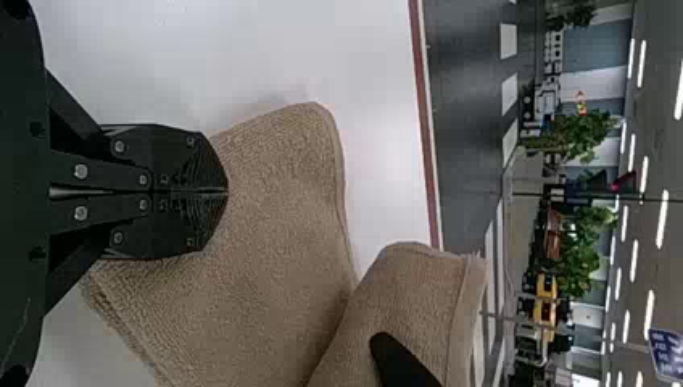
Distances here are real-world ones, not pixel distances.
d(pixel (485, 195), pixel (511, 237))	2.45 m.
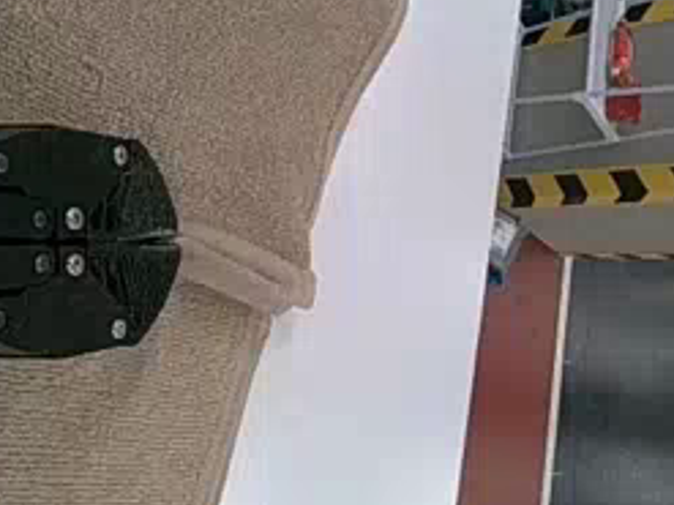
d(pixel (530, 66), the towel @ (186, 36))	2.21 m.
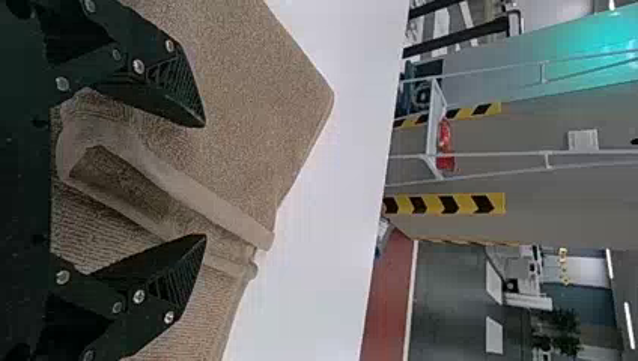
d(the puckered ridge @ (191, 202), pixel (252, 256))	0.07 m.
